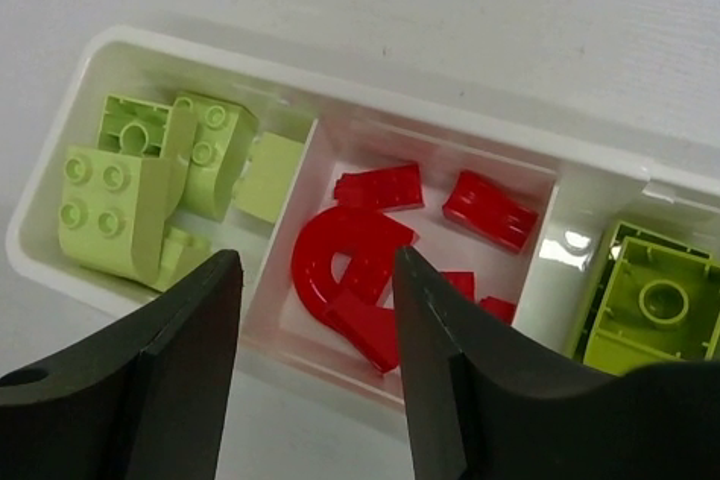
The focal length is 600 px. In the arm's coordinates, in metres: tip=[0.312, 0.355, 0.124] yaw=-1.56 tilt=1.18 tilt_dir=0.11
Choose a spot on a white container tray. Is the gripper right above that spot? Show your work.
White container tray: at (356, 126)
Where the gripper would land: (371, 292)
Gap right in the picture ~ 0.000 m
Gap up in the picture ~ 0.057 m
Picture right, in the arm's axes = (cos(yaw), sin(yaw)) = (cos(-1.56), sin(-1.56)) = (0.011, -1.000)
Picture up, in the arm's axes = (-sin(yaw), cos(yaw)) = (1.000, 0.011)
Move = gap right * picture right + gap up * picture up = 0.000 * (0.011, -1.000) + 0.057 * (1.000, 0.011) = (0.057, 0.001) m
Goal = tip + move = (0.312, 0.355) + (0.057, 0.001) = (0.369, 0.356) m
Distance to move = sqrt(0.057**2 + 0.001**2) = 0.057 m
Lined up (within 0.02 m)? 0.057 >= 0.02, so no
